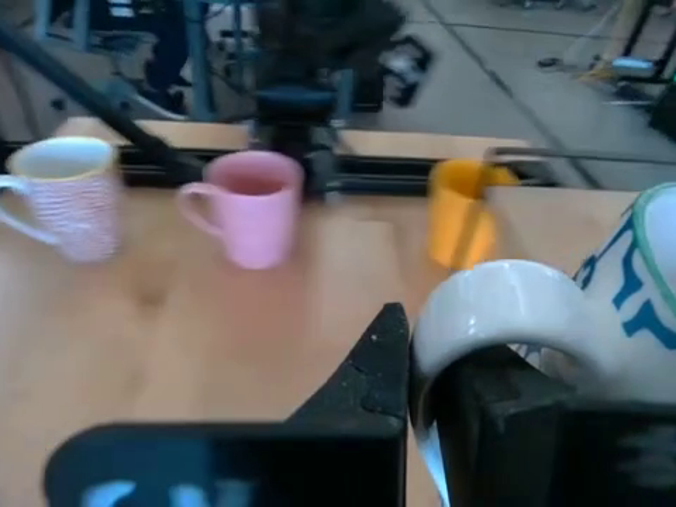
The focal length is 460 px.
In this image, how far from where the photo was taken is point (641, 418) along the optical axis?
35 mm

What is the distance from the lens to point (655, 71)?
319.9 centimetres

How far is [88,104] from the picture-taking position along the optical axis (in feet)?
1.74

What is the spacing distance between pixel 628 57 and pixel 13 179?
4.24 meters

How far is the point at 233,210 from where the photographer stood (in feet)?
1.43

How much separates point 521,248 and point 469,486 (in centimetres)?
27.4

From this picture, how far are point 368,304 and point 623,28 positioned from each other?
4163 millimetres

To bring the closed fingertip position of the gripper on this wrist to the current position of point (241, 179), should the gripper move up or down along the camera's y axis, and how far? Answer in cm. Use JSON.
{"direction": "up", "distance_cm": 9.4}

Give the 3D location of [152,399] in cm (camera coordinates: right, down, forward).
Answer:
(-14.6, 11.5, 36.8)

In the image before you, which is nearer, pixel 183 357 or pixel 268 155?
pixel 183 357

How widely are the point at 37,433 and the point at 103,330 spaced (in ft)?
0.32

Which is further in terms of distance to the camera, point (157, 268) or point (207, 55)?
point (207, 55)

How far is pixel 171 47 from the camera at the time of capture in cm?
205.6

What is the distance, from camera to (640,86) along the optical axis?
3.22 metres

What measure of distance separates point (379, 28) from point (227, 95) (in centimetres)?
205.9

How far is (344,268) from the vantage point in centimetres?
50.2

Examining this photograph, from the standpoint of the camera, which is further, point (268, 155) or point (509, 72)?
point (509, 72)

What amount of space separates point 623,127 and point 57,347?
10.977 feet

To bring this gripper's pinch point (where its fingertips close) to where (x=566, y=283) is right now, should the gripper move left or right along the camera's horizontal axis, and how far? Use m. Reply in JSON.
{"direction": "right", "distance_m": 0.029}

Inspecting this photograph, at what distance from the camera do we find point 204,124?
28.59 inches

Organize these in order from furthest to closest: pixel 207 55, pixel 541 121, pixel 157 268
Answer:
pixel 541 121 > pixel 207 55 > pixel 157 268

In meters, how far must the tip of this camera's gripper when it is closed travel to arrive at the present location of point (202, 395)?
0.31

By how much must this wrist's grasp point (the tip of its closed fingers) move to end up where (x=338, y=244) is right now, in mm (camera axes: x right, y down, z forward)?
(-14, -29, 426)

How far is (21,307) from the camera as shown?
43.1 centimetres

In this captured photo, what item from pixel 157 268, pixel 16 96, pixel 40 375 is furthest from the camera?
pixel 16 96

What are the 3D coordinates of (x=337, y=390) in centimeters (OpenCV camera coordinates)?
(0.0, 2.0, 6.7)

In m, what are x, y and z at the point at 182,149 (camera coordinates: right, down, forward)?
(-0.217, -0.145, 0.652)
